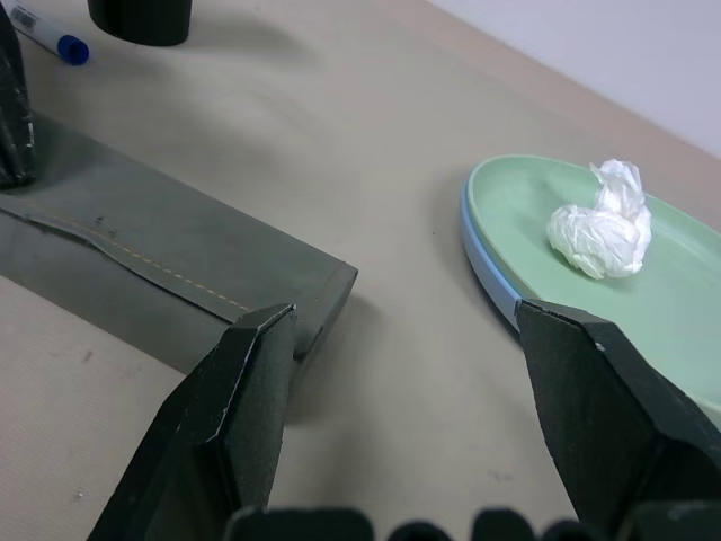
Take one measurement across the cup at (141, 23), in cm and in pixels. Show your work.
True size ≈ 5.3 cm
Edges: (95, 23), (189, 23)
Size in the image = 189 - 95 = 94 px
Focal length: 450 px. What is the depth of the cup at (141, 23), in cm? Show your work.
Depth = focal length × true size / size in the image = 450 × 5.3 / 94 = 25.4 cm
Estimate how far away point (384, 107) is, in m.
0.308
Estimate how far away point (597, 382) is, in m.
0.070
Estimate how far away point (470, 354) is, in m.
0.172
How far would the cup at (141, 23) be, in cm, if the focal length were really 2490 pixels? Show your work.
Depth = focal length × true size / size in the image = 2490 × 5.3 / 94 = 140.4 cm
